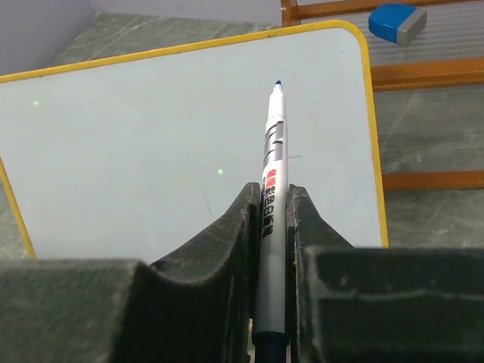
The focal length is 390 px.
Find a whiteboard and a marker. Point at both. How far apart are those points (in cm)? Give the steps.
Whiteboard: pixel (123, 134), depth ≈ 34.0 cm
Marker: pixel (268, 322), depth ≈ 9.8 cm
Difference across the image ≈ 15.3 cm
Depth difference = 34.0 - 9.8 = 24.2 cm
Straight-line distance = sqrt(difference across the image^2 + depth difference^2) = sqrt(15.3^2 + 24.2^2) = 28.6 cm
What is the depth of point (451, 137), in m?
0.513
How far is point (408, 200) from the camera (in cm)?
47.0
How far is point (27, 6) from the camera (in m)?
0.774
